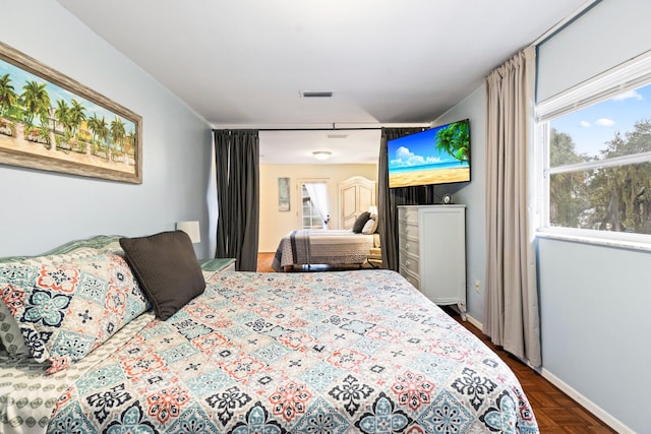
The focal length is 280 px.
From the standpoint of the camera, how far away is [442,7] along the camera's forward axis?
165 centimetres

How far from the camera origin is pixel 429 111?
11.7ft

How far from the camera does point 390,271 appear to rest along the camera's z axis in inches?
95.4

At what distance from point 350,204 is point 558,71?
231 inches

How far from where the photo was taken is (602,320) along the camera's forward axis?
1604 mm

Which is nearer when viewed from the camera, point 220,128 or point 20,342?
point 20,342

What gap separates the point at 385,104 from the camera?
3242 mm

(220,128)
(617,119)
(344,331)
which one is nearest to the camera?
(344,331)

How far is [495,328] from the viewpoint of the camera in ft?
7.99

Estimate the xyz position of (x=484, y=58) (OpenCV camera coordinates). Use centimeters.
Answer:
(126, -126, 225)

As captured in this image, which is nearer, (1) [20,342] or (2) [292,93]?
(1) [20,342]

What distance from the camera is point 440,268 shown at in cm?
313

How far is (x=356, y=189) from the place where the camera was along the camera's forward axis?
7.59 m

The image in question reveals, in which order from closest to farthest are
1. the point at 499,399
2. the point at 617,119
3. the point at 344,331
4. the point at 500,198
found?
the point at 499,399 < the point at 344,331 < the point at 617,119 < the point at 500,198

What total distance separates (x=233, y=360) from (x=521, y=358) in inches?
88.6

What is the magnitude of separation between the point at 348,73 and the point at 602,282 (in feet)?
7.49

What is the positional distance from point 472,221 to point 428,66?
1610 mm

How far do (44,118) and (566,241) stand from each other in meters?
3.12

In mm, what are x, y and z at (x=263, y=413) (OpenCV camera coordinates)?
(-185, 589, 851)

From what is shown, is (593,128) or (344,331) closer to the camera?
(344,331)

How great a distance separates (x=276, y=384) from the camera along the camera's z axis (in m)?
0.93

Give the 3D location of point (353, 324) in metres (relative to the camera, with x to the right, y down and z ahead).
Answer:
(0.14, 0.53, 1.38)

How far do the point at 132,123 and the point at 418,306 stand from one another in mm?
2465
